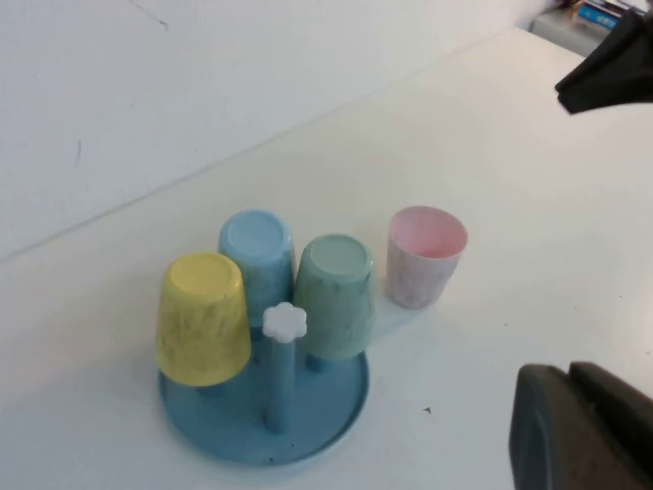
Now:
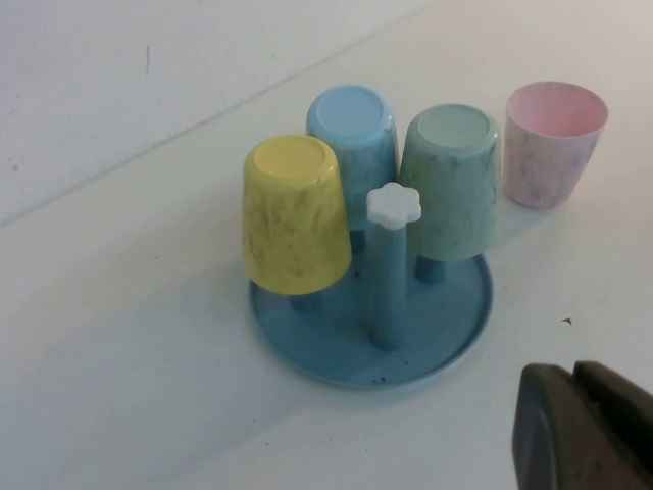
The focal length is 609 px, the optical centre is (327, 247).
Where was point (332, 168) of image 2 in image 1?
[237, 284]
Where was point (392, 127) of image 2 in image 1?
[290, 249]
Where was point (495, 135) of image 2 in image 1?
[371, 264]
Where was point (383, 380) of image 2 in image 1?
[271, 460]
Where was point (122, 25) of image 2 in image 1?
[59, 127]
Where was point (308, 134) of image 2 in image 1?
[219, 252]
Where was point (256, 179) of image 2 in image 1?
[171, 293]
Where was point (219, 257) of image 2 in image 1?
[133, 340]
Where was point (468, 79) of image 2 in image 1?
[365, 185]
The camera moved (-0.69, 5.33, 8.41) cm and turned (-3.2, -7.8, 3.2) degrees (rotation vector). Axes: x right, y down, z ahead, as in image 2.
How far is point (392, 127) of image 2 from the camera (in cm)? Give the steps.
Same point in image 1: (290, 249)
Lens distortion: small
With the camera's turn undone = (290, 249) rotated by (3.2, 7.8, -3.2) degrees = (372, 215)
Disparity in y = 215 − 127 = 88 px
Pixels from centre = 215 − 247 = -32 px
Depth = (focal length × move down − pixels from centre × move ahead) ÷ disparity = (609 × 5.33 − (-32) × 8.41) ÷ 88 = (3245.97 − (-269.12)) ÷ 88 = 3515.09 ÷ 88 = 39.9 cm
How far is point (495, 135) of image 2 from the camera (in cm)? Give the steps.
Same point in image 1: (371, 264)
Lens distortion: small
With the camera's turn undone = (371, 264) rotated by (3.2, 7.8, -3.2) degrees = (456, 225)
Disparity in y = 225 − 135 = 90 px
Pixels from centre = 225 − 247 = -22 px
Depth = (focal length × move down − pixels from centre × move ahead) ÷ disparity = (609 × 5.33 − (-22) × 8.41) ÷ 90 = (3245.97 − (-185.02)) ÷ 90 = 3430.99 ÷ 90 = 38.1 cm
